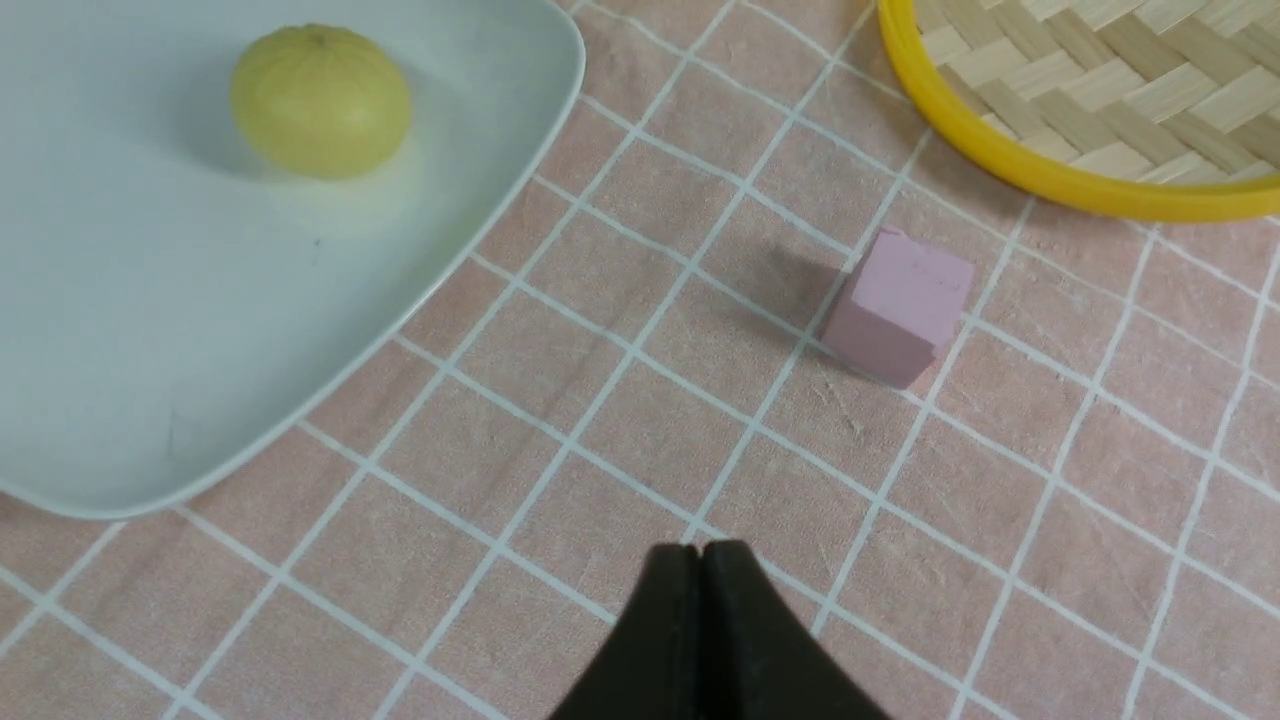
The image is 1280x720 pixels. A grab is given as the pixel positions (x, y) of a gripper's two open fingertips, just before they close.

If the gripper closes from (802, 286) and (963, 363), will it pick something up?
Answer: Yes

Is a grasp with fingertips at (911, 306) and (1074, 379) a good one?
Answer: No

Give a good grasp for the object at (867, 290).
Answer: [[810, 285], [959, 355]]

